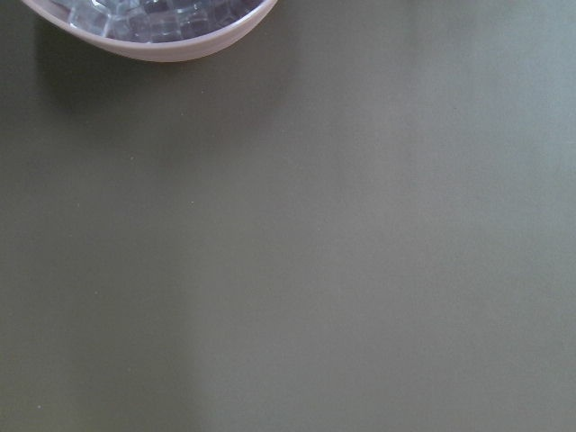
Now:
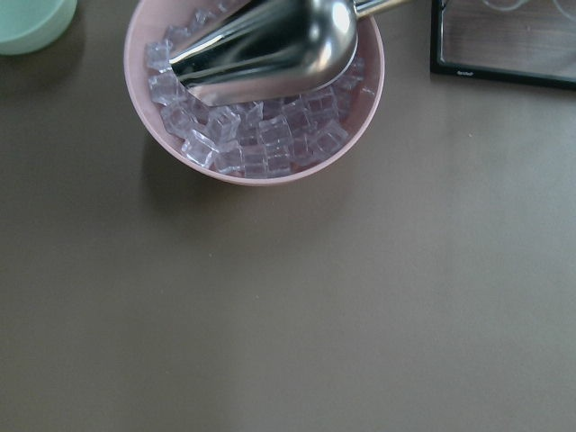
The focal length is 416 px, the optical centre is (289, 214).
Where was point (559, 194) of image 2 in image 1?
[534, 62]
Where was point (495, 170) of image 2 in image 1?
[462, 37]
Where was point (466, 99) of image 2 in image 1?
out of view
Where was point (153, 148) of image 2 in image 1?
[45, 31]
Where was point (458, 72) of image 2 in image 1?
out of view
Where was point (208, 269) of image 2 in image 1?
[131, 175]
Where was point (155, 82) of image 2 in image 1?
out of view
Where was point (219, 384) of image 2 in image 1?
[158, 302]
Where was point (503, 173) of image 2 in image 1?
[471, 39]
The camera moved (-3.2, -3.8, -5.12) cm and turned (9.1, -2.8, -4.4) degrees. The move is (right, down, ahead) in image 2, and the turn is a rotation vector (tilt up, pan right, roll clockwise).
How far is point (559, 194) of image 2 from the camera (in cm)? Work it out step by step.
Match in image 1: (534, 62)
Lens distortion: small
Without the rotation = (534, 62) rotated by (-9.1, 2.8, 4.4) degrees = (560, 149)
Parallax in y = 149 − 194 = -45 px
Pixels from centre = 149 − 214 = -65 px
Depth = (focal length × move down − pixels from centre × move ahead) ÷ parallax = (416 × (-3.8) − (-65) × (-5.12)) ÷ (-45) = (-1580.8 − 332.8) ÷ (-45) = -1913.6 ÷ (-45) = 42.5 cm
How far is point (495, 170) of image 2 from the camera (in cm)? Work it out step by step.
Match in image 1: (462, 37)
Lens distortion: small
Without the rotation = (462, 37) rotated by (-9.1, 2.8, 4.4) degrees = (487, 122)
Parallax in y = 122 − 170 = -48 px
Pixels from centre = 122 − 214 = -92 px
Depth = (focal length × move down − pixels from centre × move ahead) ÷ parallax = (416 × (-3.8) − (-92) × (-5.12)) ÷ (-48) = (-1580.8 − 471.04) ÷ (-48) = -2051.84 ÷ (-48) = 42.7 cm
